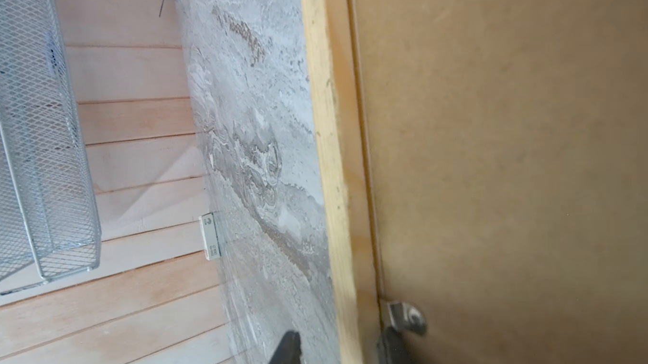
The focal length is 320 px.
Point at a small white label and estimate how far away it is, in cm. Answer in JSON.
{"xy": [210, 235], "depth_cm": 42.7}
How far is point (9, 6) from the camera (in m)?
0.324
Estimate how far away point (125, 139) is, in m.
0.478
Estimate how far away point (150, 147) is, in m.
0.497
